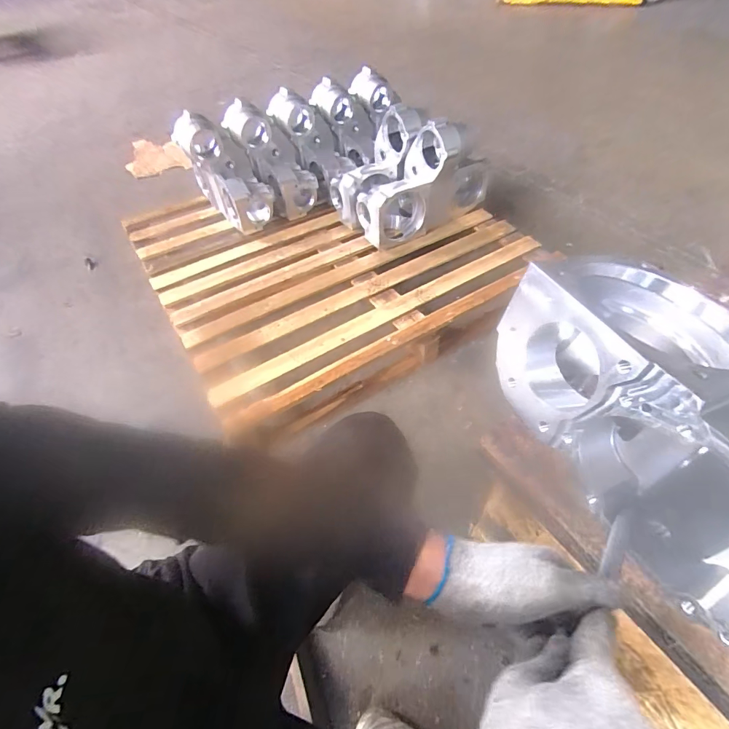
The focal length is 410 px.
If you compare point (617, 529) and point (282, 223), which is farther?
point (282, 223)

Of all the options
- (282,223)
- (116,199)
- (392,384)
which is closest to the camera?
(392,384)

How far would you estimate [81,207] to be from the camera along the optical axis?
6.254 feet

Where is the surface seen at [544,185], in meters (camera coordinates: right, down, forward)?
(0.765, -0.763, 1.712)

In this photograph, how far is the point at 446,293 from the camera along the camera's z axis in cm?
117.0

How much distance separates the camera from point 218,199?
1.506 metres

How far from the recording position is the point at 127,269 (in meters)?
1.507

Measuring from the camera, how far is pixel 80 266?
153.1cm

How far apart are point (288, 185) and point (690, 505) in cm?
136.2

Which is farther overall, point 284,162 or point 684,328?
point 284,162

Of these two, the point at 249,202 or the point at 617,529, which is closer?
the point at 617,529

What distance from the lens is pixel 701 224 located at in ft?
4.911

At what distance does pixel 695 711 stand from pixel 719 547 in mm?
360

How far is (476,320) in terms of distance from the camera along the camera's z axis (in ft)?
4.162

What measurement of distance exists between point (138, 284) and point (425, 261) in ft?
3.287

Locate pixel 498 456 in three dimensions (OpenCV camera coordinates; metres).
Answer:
(0.158, 0.108, 0.478)

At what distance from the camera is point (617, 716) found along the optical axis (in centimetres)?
20.4

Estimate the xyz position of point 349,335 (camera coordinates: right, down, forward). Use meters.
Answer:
(-0.038, -0.082, 1.119)

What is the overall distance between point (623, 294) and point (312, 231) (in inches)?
45.30

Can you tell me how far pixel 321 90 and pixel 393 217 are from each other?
493 millimetres

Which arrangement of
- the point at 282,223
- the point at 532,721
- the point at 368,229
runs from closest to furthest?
the point at 532,721 < the point at 368,229 < the point at 282,223

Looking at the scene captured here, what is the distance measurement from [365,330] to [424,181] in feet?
1.633

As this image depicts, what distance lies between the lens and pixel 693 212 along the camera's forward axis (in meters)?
1.526
